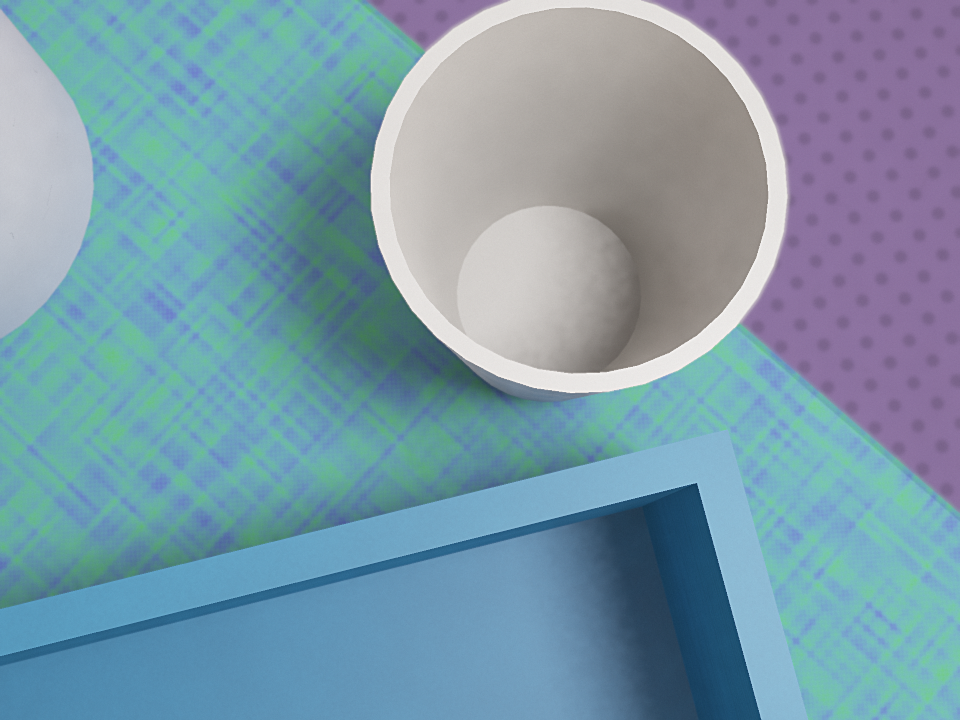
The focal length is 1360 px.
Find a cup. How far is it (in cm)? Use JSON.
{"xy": [578, 194], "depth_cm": 29.4}
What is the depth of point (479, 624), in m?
0.289
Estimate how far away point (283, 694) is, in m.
0.286
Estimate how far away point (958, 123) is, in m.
1.101
